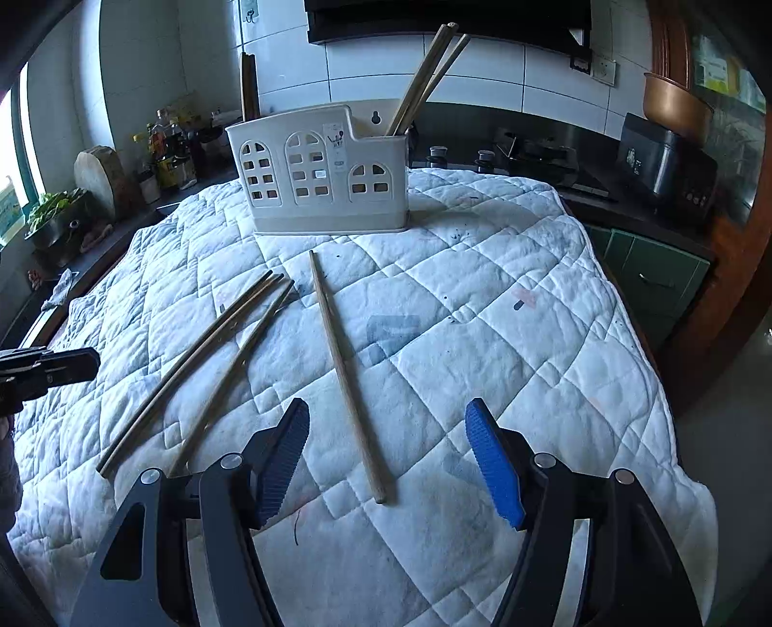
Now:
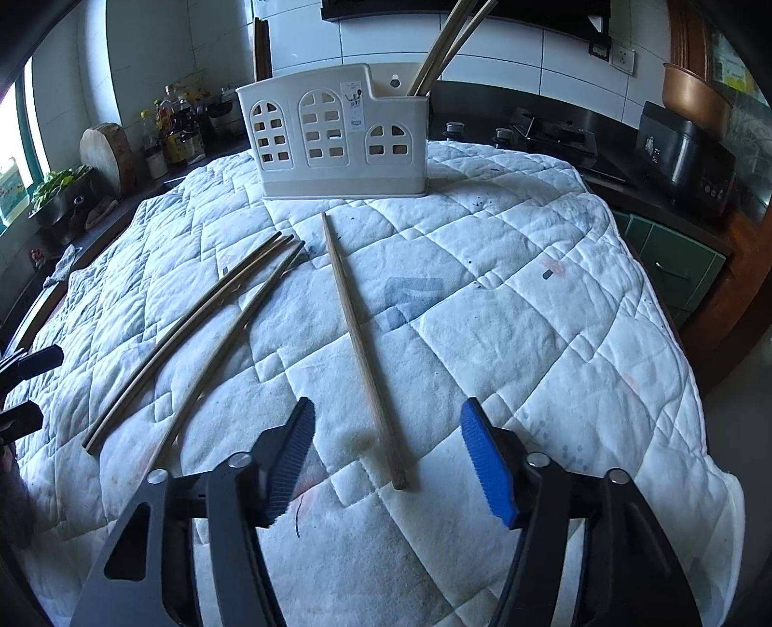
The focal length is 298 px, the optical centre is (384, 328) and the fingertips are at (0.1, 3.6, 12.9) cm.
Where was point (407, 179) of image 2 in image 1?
[389, 215]
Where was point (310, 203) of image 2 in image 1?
[299, 240]
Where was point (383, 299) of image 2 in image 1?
[366, 336]
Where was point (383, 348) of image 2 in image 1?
[365, 382]
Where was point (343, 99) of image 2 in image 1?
[326, 140]
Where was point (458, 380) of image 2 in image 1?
[431, 409]
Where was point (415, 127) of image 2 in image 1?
[395, 165]
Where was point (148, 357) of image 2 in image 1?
[155, 389]
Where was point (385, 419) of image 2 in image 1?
[367, 444]
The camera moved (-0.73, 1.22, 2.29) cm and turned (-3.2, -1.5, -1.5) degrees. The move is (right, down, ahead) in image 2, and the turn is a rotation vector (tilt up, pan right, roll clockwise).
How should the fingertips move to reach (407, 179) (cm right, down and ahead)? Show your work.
Same point in image 1: (389, 215)
Lens distortion: too large to triangulate
Estimated depth ≈ 26.9 cm
Right of the camera ≈ 2.3 cm
Down from the camera ≈ -14.8 cm
Offset = (right, down, depth) − fingertips = (2.3, -14.8, 26.9) − (0.1, 3.6, 12.9) = (2.2, -18.4, 14.0) cm
Would the fingertips close on that exact spot? no
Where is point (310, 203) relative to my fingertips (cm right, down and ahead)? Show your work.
Same point in image 1: (299, 240)
Lens distortion: too large to triangulate
Estimated depth ≈ 28.6 cm
Right of the camera ≈ -7.7 cm
Down from the camera ≈ -13.1 cm
Offset = (right, down, depth) − fingertips = (-7.7, -13.1, 28.6) − (0.1, 3.6, 12.9) = (-7.8, -16.7, 15.7) cm
Would the fingertips close on that exact spot? no
